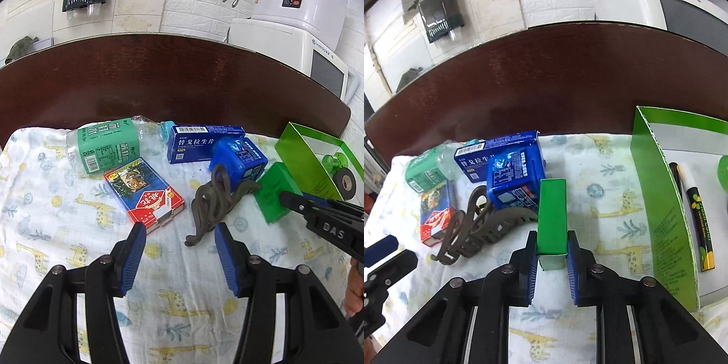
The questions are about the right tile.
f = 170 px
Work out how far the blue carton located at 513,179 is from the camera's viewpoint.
5.9 inches.
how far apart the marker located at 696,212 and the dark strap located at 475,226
9.1 inches.
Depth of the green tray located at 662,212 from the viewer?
4.7 inches.
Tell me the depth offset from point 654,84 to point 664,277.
-2.1 inches.
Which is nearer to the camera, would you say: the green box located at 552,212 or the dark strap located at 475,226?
The green box.
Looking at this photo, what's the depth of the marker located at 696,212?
5.1 inches.
